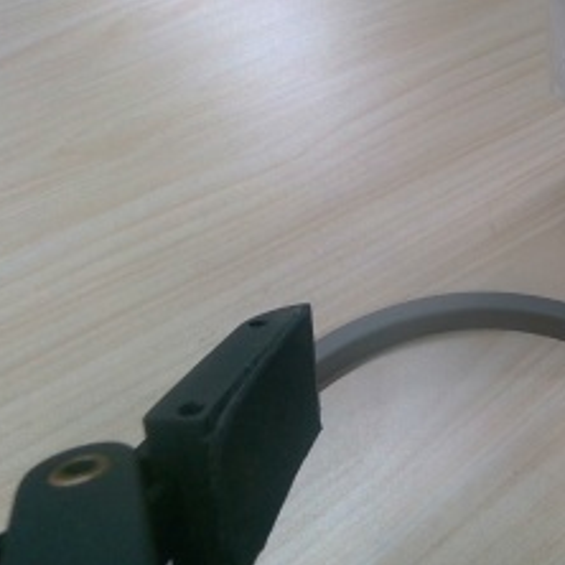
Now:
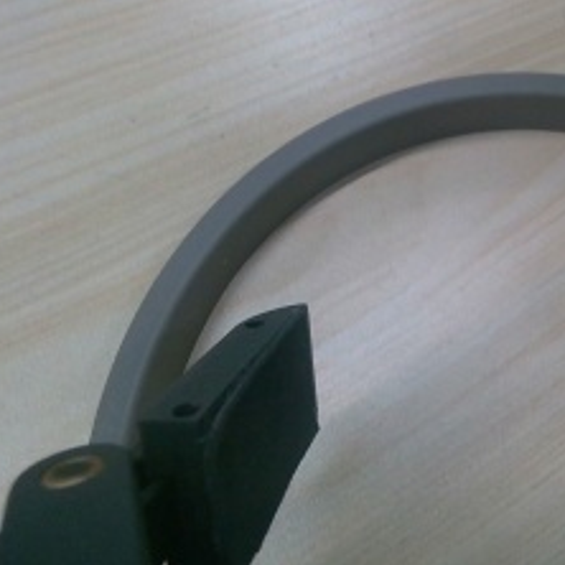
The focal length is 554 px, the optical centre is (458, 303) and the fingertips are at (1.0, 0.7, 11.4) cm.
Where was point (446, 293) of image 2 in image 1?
[403, 475]
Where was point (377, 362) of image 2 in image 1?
[351, 539]
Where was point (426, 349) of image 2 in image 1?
[388, 524]
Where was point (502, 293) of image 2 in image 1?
[447, 472]
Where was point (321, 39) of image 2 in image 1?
[300, 266]
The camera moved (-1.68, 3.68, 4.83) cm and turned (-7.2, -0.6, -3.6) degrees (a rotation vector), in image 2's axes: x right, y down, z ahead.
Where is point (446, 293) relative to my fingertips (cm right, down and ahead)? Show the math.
Match in image 1: (403, 475)
Lens distortion: small
Without the rotation = (403, 475) rotated by (7.2, 0.6, 3.6) degrees = (402, 398)
Disparity in y = 398 − 293 = 105 px
Pixels from centre = 398 − 303 = 95 px
Depth = (focal length × move down − pixels from centre × move ahead) ÷ disparity = (554 × 3.68 − 95 × 4.83) ÷ 105 = (2038.72 − 458.85) ÷ 105 = 1579.87 ÷ 105 = 15.0 cm
Right of the camera = (x − centre x) × depth ÷ focal length = (446 − 458) × 15.0 ÷ 554 = -0.3 cm
Down from the camera = (y − centre y) × depth ÷ focal length = (293 − 303) × 15.0 ÷ 554 = -0.3 cm
Offset = (right, down, depth) − fingertips = (-0.3, -0.3, 15.0) − (1.0, 0.7, 11.4) = (-1.3, -1.0, 3.6) cm
Is that point where the fingertips would close? no
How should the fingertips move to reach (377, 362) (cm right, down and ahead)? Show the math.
Match in image 1: (351, 539)
Lens distortion: small
Without the rotation = (351, 539) rotated by (7.2, 0.6, 3.6) degrees = (350, 454)
Disparity in y = 454 − 362 = 92 px
Pixels from centre = 454 − 303 = 151 px
Depth = (focal length × move down − pixels from centre × move ahead) ÷ disparity = (554 × 3.68 − 151 × 4.83) ÷ 92 = (2038.72 − 729.33) ÷ 92 = 1309.39 ÷ 92 = 14.2 cm
Right of the camera = (x − centre x) × depth ÷ focal length = (377 − 458) × 14.2 ÷ 554 = -2.1 cm
Down from the camera = (y − centre y) × depth ÷ focal length = (362 − 303) × 14.2 ÷ 554 = 1.5 cm
Offset = (right, down, depth) − fingertips = (-2.1, 1.5, 14.2) − (1.0, 0.7, 11.4) = (-3.1, 0.8, 2.8) cm
Is that point where the fingertips would close? no
